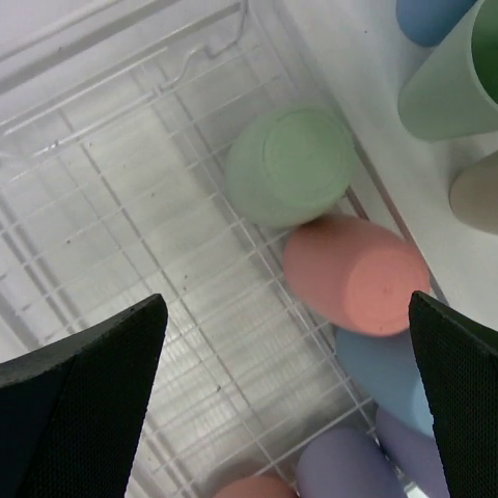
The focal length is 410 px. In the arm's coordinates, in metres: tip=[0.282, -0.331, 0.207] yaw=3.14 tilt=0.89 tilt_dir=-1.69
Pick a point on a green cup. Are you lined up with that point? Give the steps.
Green cup: pixel (294, 161)
Spot straight below the gripper: (254, 273)
Gap right in the image ~ 0.012 m
Gap up in the image ~ 0.064 m
Image right, in the arm's axes = (cos(yaw), sin(yaw)) = (cos(3.14), sin(3.14)) = (-1.000, 0.002)
Image up, in the arm's axes = (-sin(yaw), cos(yaw)) = (-0.002, -1.000)
Move = gap right * image right + gap up * image up = 0.012 * (-1.000, 0.002) + 0.064 * (-0.002, -1.000) = (-0.012, -0.064) m
Goal = tip + move = (0.282, -0.331) + (-0.012, -0.064) = (0.270, -0.395) m
Length of the move = sqrt((-0.012)**2 + (-0.064)**2) = 0.065 m
Lined up (within 0.02 m)? 0.065 >= 0.02, so no
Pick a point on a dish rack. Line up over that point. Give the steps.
Dish rack: pixel (94, 130)
Spot straight below the gripper: (254, 273)
Gap right in the image ~ -0.126 m
Gap up in the image ~ 0.117 m
Image right, in the arm's axes = (cos(yaw), sin(yaw)) = (cos(3.14), sin(3.14)) = (-1.000, 0.002)
Image up, in the arm's axes = (-sin(yaw), cos(yaw)) = (-0.002, -1.000)
Move = gap right * image right + gap up * image up = -0.126 * (-1.000, 0.002) + 0.117 * (-0.002, -1.000) = (0.126, -0.117) m
Goal = tip + move = (0.282, -0.331) + (0.126, -0.117) = (0.408, -0.448) m
Length of the move = sqrt(0.126**2 + (-0.117)**2) = 0.172 m
Lined up already (within 0.02 m)? 0.172 >= 0.02, so no
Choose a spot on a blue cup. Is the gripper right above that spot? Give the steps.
Blue cup: pixel (426, 21)
Spot straight below the gripper: (254, 273)
Gap right in the image ~ 0.138 m
Gap up in the image ~ 0.202 m
Image right, in the arm's axes = (cos(yaw), sin(yaw)) = (cos(3.14), sin(3.14)) = (-1.000, 0.002)
Image up, in the arm's axes = (-sin(yaw), cos(yaw)) = (-0.002, -1.000)
Move = gap right * image right + gap up * image up = 0.138 * (-1.000, 0.002) + 0.202 * (-0.002, -1.000) = (-0.138, -0.202) m
Goal = tip + move = (0.282, -0.331) + (-0.138, -0.202) = (0.144, -0.533) m
Length of the move = sqrt((-0.138)**2 + (-0.202)**2) = 0.245 m
Lined up (within 0.02 m)? 0.245 >= 0.02, so no
